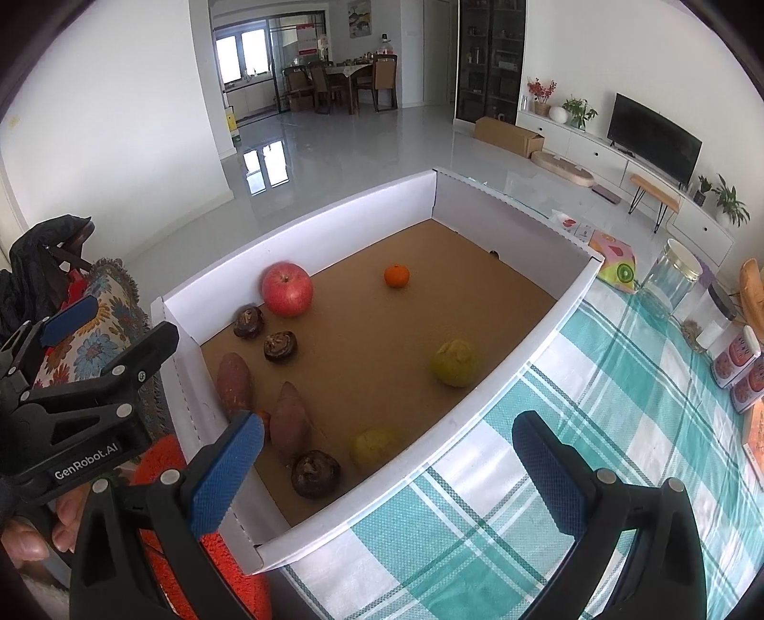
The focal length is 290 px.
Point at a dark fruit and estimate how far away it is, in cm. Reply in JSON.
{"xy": [314, 472], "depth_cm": 23.6}
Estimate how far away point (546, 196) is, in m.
1.682
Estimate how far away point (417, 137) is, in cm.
245.0
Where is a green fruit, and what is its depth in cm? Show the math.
Location: (454, 362)
Endpoints: (437, 351), (475, 376)
Size in pixels = √((475 − 437)² + (376 − 351)²) = 45 px
Actual size ≈ 4.7 cm
Depth = focal length × actual size / size in pixels = 290 × 4.7 / 45 = 30.3 cm
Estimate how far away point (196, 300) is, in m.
0.303
